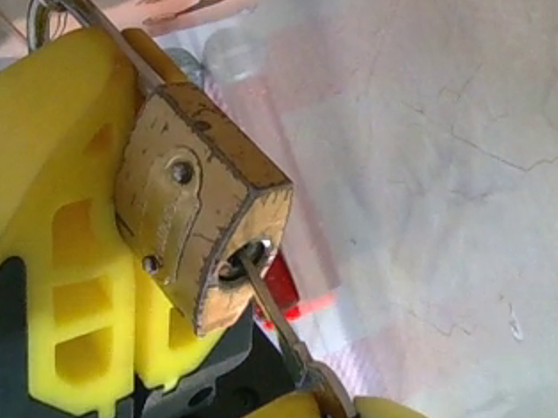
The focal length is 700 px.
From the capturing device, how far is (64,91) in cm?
10.9

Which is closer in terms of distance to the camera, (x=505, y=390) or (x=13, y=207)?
(x=13, y=207)

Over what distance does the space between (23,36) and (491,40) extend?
0.10 m

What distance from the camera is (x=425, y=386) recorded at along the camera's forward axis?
0.29m

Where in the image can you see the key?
(286, 328)

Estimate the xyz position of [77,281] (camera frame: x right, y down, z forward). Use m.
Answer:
(-0.032, 0.011, 0.113)

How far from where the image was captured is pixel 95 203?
0.11 metres

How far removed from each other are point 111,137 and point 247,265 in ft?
0.10

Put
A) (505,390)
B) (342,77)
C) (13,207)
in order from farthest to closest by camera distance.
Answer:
(342,77) > (505,390) > (13,207)

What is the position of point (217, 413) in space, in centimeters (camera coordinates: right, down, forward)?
(-1.3, 4.5, 15.9)

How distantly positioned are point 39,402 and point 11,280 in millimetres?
24

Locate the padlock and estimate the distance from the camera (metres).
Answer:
(194, 198), 0.103 metres

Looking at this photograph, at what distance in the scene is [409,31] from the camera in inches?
6.61

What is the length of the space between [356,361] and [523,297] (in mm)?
276

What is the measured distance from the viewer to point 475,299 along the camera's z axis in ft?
0.65

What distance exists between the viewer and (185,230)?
10.4 centimetres

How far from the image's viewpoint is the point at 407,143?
200mm

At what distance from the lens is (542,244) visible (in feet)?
0.48

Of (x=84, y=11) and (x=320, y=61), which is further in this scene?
(x=320, y=61)
